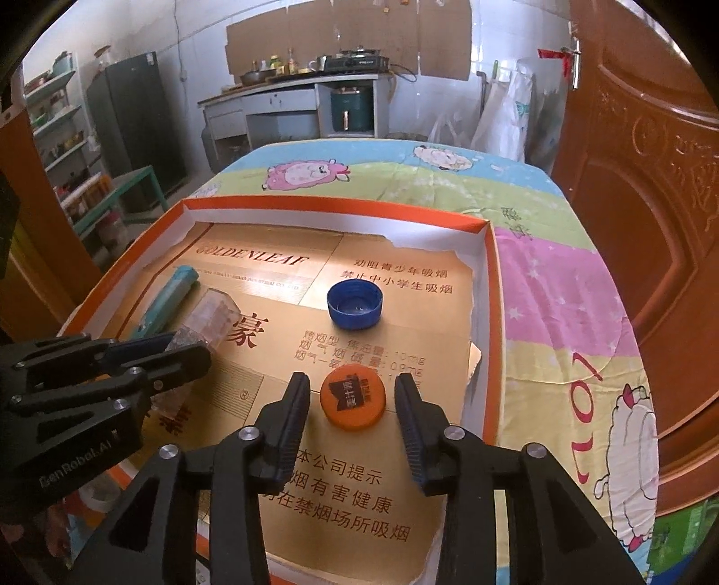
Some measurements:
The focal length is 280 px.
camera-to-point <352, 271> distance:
18.9 centimetres
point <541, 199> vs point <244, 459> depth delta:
21.3 centimetres
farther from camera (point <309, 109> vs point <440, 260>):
point <309, 109>
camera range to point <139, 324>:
15.5 centimetres
